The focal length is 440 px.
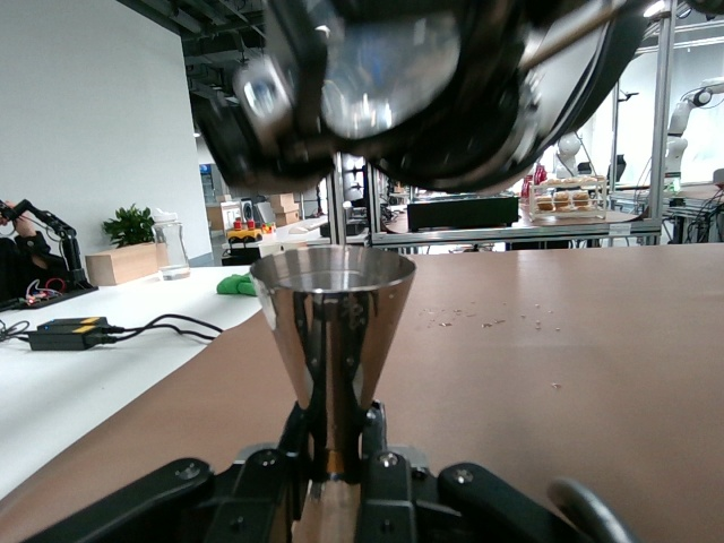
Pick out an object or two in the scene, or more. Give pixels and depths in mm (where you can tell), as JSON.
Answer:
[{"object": "jigger", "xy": [330, 322], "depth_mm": 108}, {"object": "beaker", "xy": [379, 74]}]

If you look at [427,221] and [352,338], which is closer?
[352,338]

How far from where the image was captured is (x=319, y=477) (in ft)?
0.432

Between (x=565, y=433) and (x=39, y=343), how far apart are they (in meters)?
0.817

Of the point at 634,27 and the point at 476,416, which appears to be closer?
the point at 634,27

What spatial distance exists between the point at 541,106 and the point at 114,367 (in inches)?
26.09

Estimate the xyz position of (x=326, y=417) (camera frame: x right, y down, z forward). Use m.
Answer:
(-0.011, 0.040, 0.123)

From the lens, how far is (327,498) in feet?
0.419

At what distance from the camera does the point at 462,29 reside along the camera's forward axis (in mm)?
177

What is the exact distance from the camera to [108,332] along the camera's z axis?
2.489ft

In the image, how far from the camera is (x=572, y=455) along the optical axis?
352mm

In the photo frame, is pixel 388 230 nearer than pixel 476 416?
No

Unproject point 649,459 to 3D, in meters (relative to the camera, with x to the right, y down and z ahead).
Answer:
(0.223, 0.144, 0.341)

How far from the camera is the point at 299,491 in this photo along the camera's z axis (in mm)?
131

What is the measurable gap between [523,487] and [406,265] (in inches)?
10.63

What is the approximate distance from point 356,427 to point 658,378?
0.470m

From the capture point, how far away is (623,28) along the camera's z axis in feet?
0.624

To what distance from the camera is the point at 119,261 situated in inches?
50.83
